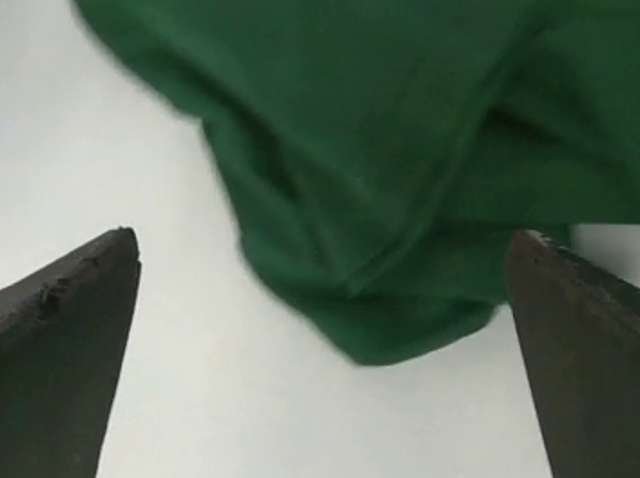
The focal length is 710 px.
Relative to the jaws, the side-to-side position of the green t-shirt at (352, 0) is 12 millimetres to the right.
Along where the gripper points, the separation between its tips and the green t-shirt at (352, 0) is 145 millimetres.
